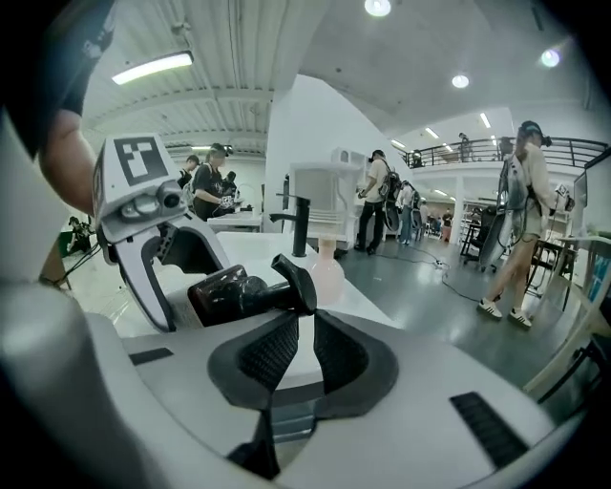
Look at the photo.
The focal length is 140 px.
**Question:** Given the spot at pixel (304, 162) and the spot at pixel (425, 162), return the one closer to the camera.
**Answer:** spot at pixel (304, 162)

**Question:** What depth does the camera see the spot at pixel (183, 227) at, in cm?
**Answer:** 14.4

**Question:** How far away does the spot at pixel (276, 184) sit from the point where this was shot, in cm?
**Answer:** 184.2

